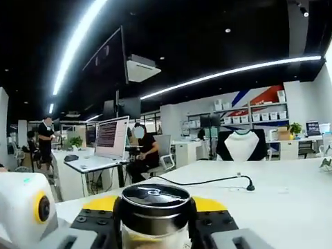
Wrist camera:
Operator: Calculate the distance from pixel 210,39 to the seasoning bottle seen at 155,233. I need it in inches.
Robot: 122.1 inches
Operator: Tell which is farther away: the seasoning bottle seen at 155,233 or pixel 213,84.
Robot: Pixel 213,84
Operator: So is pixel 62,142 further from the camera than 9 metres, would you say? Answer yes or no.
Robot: No
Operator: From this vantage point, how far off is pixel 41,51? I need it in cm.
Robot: 187.5 centimetres
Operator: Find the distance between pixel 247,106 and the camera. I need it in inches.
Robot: 177.5 inches
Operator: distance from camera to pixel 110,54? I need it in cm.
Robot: 69.6 centimetres
